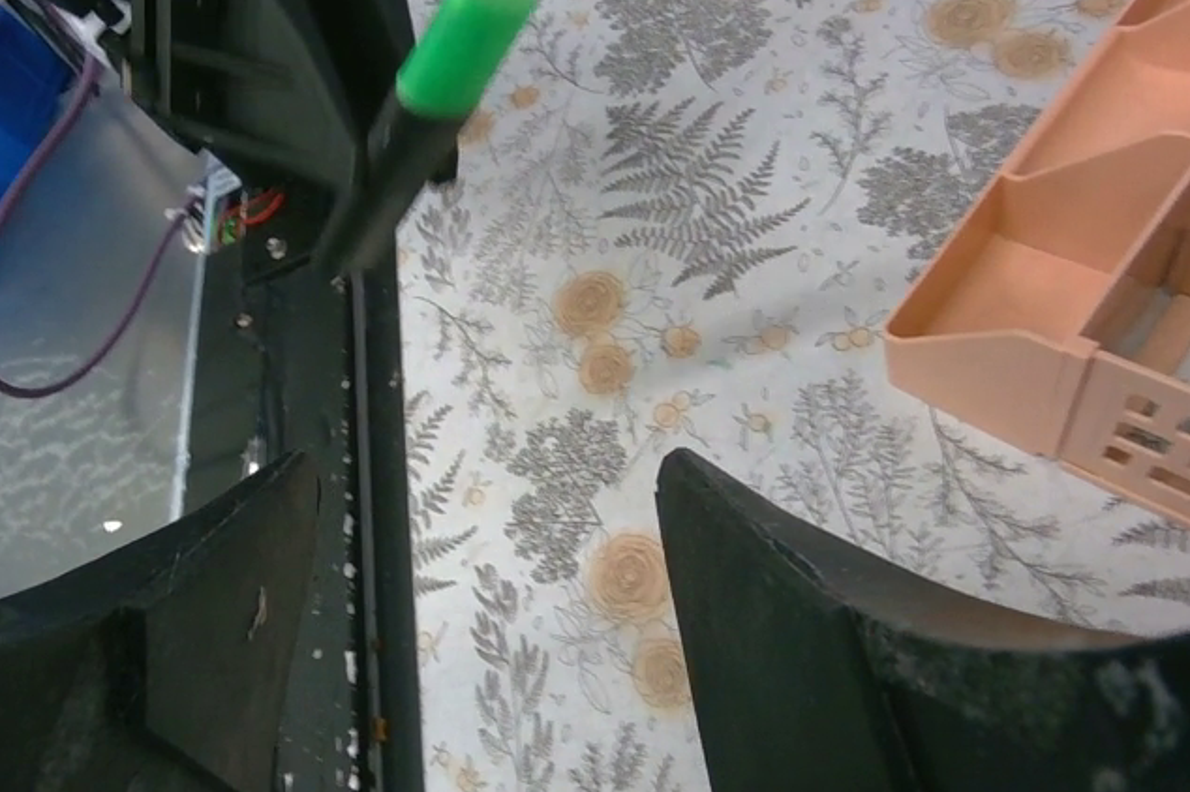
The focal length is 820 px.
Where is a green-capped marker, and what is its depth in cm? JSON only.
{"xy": [487, 6], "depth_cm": 19.0}
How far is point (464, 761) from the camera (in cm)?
34.9
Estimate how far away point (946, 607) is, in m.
0.076
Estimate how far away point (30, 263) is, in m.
0.716
